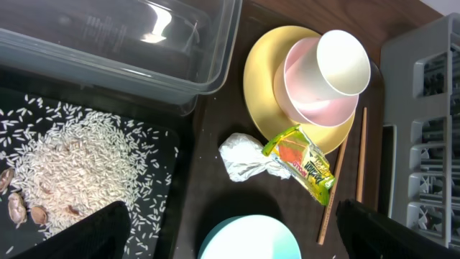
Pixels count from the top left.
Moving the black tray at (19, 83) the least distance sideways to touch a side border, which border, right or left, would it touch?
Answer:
left
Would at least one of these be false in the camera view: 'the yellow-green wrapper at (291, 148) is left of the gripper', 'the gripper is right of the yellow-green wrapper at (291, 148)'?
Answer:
yes
